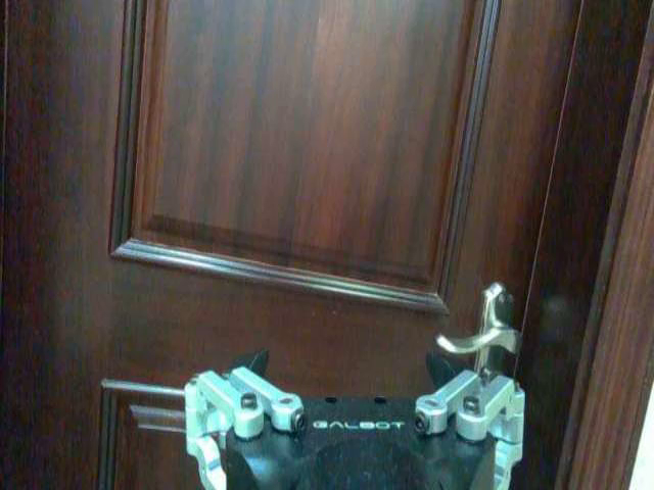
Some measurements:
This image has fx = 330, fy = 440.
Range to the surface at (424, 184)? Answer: That's 442 mm.
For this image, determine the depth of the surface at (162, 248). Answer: The surface at (162, 248) sits about 414 mm away.
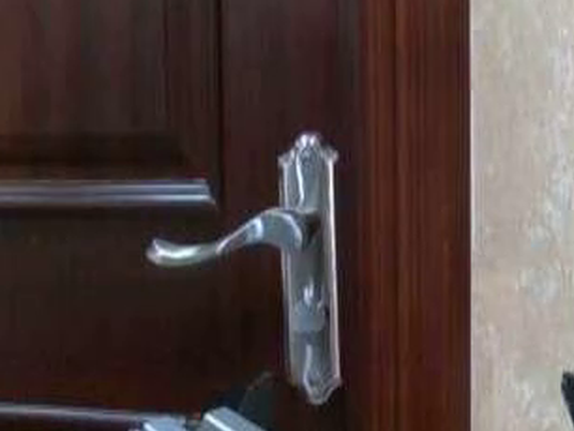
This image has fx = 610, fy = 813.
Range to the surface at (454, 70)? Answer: That's 295 mm.
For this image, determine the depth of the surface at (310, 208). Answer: The surface at (310, 208) sits about 439 mm away.
